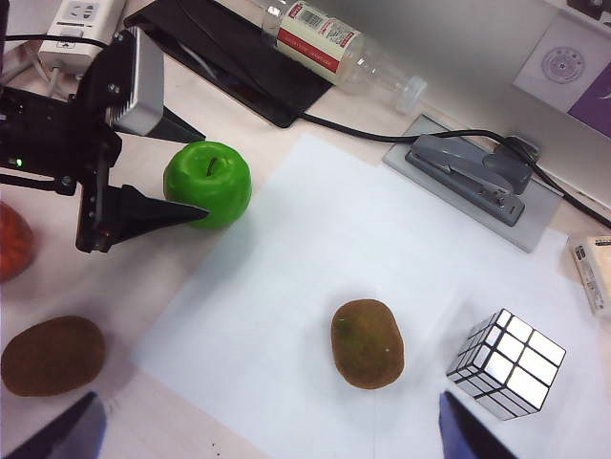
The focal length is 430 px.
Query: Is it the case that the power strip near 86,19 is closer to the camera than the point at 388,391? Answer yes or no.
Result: no
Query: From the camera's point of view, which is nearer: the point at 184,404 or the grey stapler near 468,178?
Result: The point at 184,404 sits closer.
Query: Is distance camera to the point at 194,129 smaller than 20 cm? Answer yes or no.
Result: no
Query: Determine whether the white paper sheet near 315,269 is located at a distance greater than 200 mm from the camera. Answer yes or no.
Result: yes
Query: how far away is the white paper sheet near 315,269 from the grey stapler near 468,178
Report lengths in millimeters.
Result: Looks like 195 mm.
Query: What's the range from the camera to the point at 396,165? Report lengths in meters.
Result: Close to 0.486 m.
